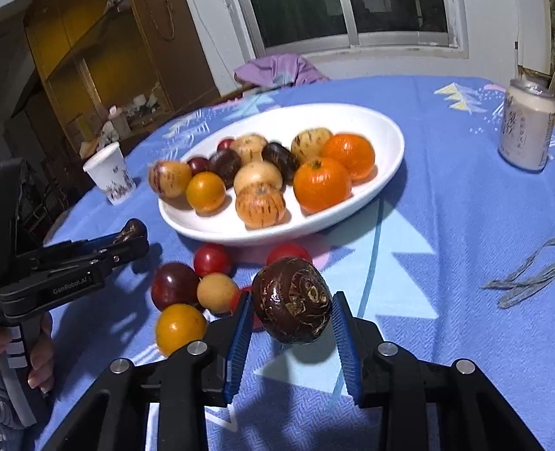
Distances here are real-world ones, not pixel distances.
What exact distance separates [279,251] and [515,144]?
0.857 feet

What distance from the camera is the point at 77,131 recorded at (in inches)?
56.24

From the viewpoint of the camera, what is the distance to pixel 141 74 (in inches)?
52.32

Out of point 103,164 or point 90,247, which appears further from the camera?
point 103,164

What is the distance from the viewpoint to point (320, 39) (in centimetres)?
116.2

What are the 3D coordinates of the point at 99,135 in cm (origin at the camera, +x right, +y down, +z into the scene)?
(-123.7, -62.5, 145.9)

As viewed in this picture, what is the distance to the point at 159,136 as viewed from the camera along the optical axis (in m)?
0.589

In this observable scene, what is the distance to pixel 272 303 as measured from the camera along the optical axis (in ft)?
0.359

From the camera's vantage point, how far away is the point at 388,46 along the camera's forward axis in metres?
1.030

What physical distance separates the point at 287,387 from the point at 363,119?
0.284 meters

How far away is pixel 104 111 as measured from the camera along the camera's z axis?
1553 millimetres

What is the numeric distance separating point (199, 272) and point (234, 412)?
10.2cm

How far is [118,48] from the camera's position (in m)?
1.198

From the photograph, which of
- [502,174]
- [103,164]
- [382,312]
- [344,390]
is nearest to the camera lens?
[344,390]

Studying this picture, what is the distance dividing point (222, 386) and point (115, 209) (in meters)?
0.391

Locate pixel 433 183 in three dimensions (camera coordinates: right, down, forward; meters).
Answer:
(0.142, -0.039, 0.211)

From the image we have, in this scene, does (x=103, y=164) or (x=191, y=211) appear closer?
(x=191, y=211)

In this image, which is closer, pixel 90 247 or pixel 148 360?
pixel 148 360

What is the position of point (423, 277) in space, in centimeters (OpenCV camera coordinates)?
(9.3, 3.3, 15.0)

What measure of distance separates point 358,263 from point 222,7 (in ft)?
4.933

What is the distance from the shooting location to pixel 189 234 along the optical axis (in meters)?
0.191

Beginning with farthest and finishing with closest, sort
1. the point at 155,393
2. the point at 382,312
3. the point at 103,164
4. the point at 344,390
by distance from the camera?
the point at 103,164, the point at 382,312, the point at 344,390, the point at 155,393

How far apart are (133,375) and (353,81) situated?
0.582 metres
